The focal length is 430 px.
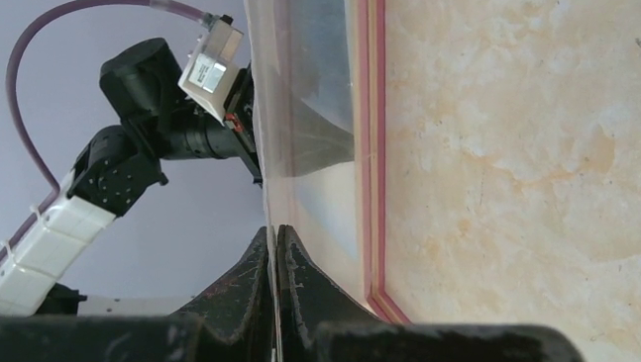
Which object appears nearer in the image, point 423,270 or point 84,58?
point 423,270

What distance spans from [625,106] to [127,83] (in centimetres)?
35.4

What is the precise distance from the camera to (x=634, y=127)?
0.18 meters

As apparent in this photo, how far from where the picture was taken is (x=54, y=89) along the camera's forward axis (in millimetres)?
736

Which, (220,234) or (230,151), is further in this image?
(220,234)

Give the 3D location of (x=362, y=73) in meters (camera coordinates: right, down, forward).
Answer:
(0.036, -0.094, 0.377)

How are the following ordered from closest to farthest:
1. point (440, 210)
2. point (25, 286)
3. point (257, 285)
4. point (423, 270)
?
point (257, 285)
point (440, 210)
point (423, 270)
point (25, 286)

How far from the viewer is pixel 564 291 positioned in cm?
22.6

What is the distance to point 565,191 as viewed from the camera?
0.699ft

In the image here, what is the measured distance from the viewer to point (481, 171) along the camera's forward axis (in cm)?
26.6

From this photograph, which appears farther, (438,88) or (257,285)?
(438,88)

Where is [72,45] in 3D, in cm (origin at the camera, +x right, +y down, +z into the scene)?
(-44.4, -24.4, 72.8)

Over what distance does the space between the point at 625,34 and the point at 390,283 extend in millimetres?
296

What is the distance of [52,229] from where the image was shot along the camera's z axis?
1.351 feet

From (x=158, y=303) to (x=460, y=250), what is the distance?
44.8 centimetres

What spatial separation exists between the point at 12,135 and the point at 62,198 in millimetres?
459

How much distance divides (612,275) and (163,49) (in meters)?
0.36

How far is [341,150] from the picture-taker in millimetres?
405

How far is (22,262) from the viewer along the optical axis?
16.57 inches

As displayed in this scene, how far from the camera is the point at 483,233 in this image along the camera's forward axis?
0.28 m

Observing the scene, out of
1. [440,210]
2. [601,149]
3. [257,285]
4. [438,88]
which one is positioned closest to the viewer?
[257,285]

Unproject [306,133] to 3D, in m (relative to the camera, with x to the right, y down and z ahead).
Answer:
(-0.014, -0.046, 0.406)

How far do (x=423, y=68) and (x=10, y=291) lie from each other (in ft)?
1.52
